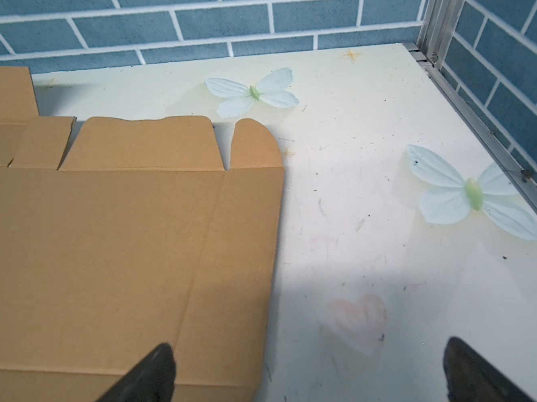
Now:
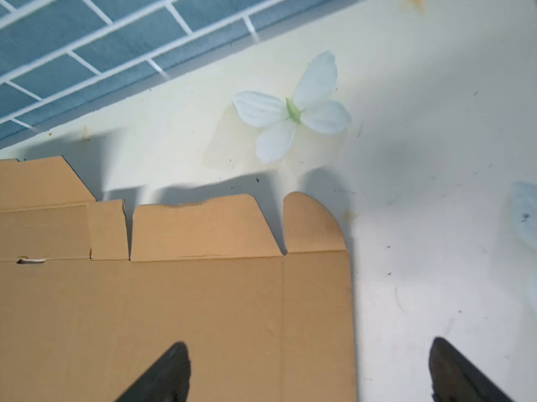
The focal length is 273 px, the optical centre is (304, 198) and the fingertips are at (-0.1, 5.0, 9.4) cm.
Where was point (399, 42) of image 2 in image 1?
[337, 72]
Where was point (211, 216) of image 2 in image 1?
[164, 132]
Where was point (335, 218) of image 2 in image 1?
[279, 148]
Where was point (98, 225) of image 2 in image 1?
[34, 136]
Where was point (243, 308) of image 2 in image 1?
[174, 205]
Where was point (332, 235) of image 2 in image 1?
[274, 156]
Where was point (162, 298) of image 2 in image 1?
[84, 198]
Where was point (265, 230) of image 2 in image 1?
[214, 148]
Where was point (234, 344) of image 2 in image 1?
[155, 233]
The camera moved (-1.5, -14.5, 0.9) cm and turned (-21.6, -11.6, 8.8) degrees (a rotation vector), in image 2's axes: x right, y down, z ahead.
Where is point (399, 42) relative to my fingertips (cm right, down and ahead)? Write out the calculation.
Match in image 1: (337, 72)
Lens distortion: small
Without the rotation = (337, 72) rotated by (21.6, 11.6, -8.8) degrees = (379, -111)
Shift in y = -111 − 42 = -153 px
Pixels from centre = -111 − 198 = -309 px
Depth = (focal length × move down − pixels from centre × move ahead) / shift = (273 × (-14.5) − (-309) × 0.9) / (-153) = (-3958.5 − (-278.1)) / (-153) = -3680.4 / (-153) = 24.1 cm
Right of the camera ≈ 8.4 cm
Down from the camera ≈ -13.0 cm
Offset = (right, down, depth) − fingertips = (8.4, -13.0, 24.1) − (-0.1, 5.0, 9.4) = (8.5, -18.0, 14.7) cm
Between the fingers? no
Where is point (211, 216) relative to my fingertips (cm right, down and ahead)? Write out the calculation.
Match in image 1: (164, 132)
Lens distortion: small
Without the rotation = (164, 132) rotated by (21.6, 11.6, -8.8) degrees = (195, 40)
Shift in y = 40 − 216 = -176 px
Pixels from centre = 40 − 198 = -158 px
Depth = (focal length × move down − pixels from centre × move ahead) / shift = (273 × (-14.5) − (-158) × 0.9) / (-176) = (-3958.5 − (-142.2)) / (-176) = -3816.3 / (-176) = 21.7 cm
Right of the camera = (x − centre x) × depth / focal length = (211 − 304) × 21.7 / 273 = -7.4 cm
Down from the camera = (y − centre y) × depth / focal length = (216 − 198) × 21.7 / 273 = 1.4 cm
Offset = (right, down, depth) − fingertips = (-7.4, 1.4, 21.7) − (-0.1, 5.0, 9.4) = (-7.3, -3.6, 12.3) cm
Between the fingers? no
